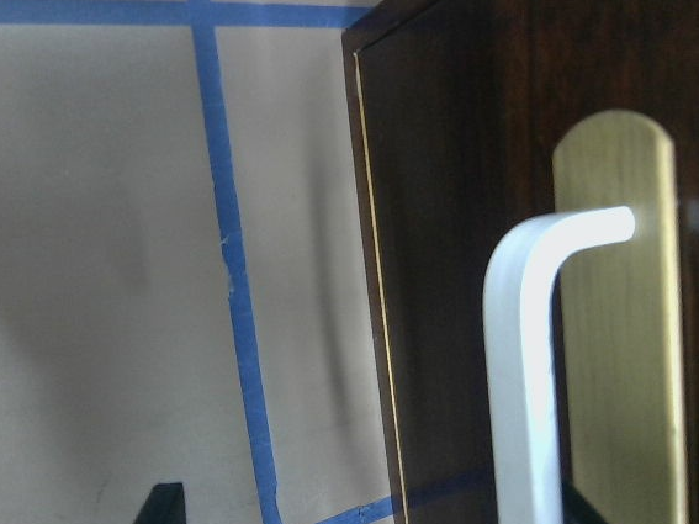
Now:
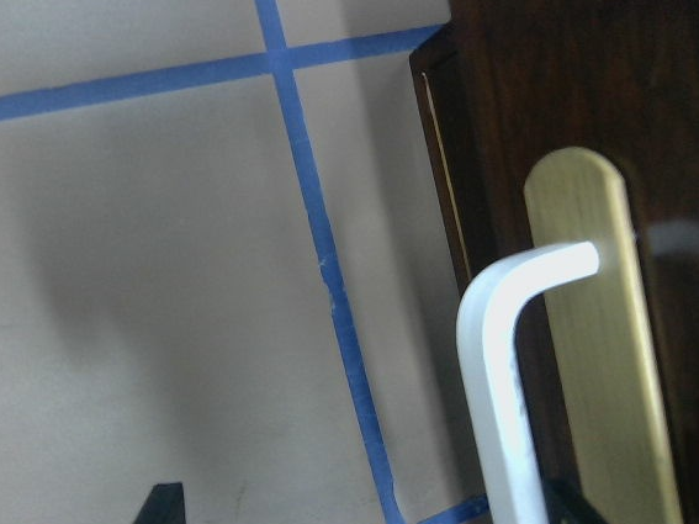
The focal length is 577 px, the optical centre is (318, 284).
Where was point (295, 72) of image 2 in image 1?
[217, 29]
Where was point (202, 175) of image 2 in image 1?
[97, 125]
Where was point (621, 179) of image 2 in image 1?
moved
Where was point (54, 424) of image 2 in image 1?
out of view
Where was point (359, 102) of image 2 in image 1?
[283, 74]
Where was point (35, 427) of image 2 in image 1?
out of view
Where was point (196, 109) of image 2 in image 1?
[98, 49]
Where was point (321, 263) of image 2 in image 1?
[223, 241]
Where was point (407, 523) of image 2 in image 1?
out of view
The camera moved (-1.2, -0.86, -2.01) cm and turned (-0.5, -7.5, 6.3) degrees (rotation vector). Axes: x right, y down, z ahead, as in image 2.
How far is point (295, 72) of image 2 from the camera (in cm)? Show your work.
Same point in image 1: (217, 29)
Lens distortion: small
Without the rotation = (217, 29) rotated by (0.5, 7.5, -6.3) degrees = (266, 36)
Parallax in y = 36 - 72 = -36 px
Pixels from centre = 36 - 284 = -248 px
Depth = (focal length * move down - pixels from centre * move ahead) / parallax = (577 * (-0.86) - (-248) * (-2.01)) / (-36) = (-496.22 - 498.48) / (-36) = -994.7 / (-36) = 27.6 cm
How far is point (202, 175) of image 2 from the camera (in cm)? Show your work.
Same point in image 1: (97, 125)
Lens distortion: small
Without the rotation = (97, 125) rotated by (0.5, 7.5, -6.3) degrees = (164, 147)
Parallax in x = 164 - 202 = -38 px
Pixels from centre = 164 - 318 = -154 px
Depth = (focal length * move right - pixels from centre * move ahead) / parallax = (577 * (-1.2) - (-154) * (-2.01)) / (-38) = (-692.4 - 309.54) / (-38) = -1001.94 / (-38) = 26.4 cm
